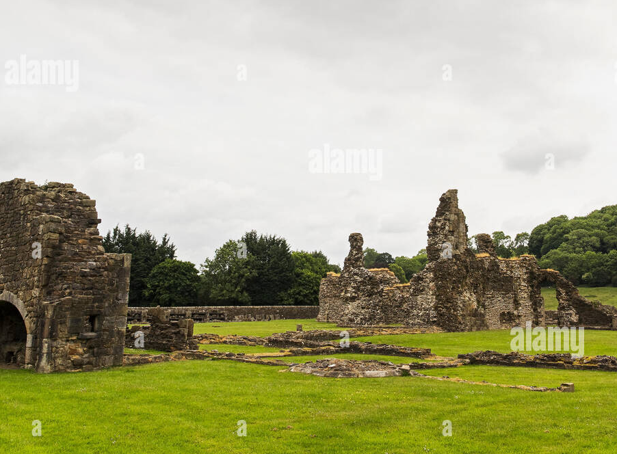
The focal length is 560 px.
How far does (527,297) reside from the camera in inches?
1525

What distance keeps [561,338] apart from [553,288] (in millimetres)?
51224

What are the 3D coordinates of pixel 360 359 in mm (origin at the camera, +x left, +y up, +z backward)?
(-1643, -4153, -17752)

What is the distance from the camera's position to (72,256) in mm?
16464

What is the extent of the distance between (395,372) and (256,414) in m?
6.04

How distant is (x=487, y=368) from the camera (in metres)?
16.5

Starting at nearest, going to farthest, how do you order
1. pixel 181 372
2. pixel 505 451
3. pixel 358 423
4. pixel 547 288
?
pixel 505 451, pixel 358 423, pixel 181 372, pixel 547 288

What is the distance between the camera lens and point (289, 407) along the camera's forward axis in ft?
34.5

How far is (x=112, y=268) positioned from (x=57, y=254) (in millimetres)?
1559

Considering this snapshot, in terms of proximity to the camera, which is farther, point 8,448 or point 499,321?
point 499,321

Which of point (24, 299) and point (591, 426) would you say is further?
point (24, 299)

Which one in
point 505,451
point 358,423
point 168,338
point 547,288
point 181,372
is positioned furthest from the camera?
point 547,288

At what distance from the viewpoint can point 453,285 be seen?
33.3 m

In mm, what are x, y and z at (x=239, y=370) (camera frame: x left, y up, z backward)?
(1888, -3981, -16065)

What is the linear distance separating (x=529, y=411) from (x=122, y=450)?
6.61 m

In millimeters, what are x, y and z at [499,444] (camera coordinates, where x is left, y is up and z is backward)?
(-2663, -3011, -7808)

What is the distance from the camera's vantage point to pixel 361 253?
131ft

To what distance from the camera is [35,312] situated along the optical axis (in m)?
16.0

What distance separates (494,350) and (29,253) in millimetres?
16281

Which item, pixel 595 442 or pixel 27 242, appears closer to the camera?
pixel 595 442

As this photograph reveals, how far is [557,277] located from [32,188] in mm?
35606

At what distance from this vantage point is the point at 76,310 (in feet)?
52.9

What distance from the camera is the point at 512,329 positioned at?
3398 centimetres
